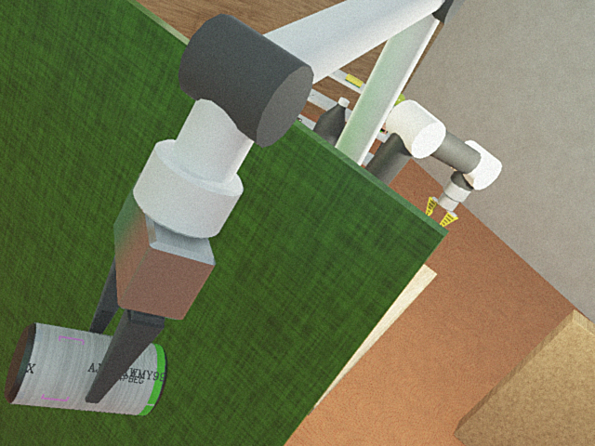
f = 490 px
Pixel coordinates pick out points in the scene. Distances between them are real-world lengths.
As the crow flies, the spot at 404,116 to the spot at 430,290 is 182.2 cm.
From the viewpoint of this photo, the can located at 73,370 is 40.6 cm away.
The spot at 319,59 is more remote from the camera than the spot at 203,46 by 5.4 cm.
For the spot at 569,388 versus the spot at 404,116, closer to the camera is the spot at 404,116.
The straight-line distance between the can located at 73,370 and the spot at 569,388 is 175.7 cm.
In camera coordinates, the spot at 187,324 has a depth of 69.7 cm.
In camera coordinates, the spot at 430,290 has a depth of 283.0 cm.
